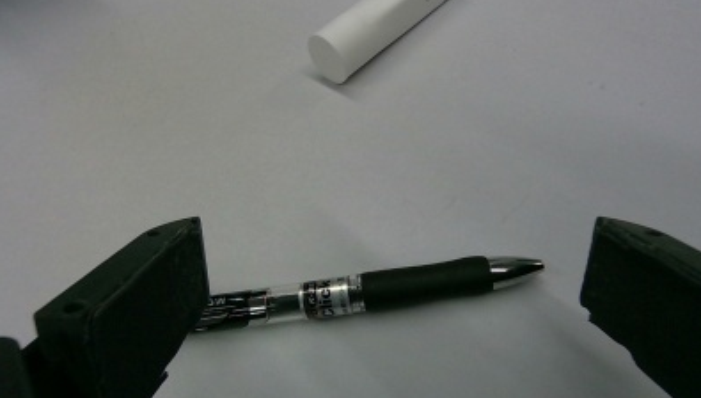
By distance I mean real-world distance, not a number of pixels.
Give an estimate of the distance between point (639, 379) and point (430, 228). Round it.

roughly 7 cm

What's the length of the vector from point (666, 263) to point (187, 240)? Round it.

roughly 9 cm

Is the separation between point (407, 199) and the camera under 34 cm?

yep

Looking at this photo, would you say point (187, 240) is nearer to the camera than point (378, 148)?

yep

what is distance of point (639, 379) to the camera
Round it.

roughly 10 cm

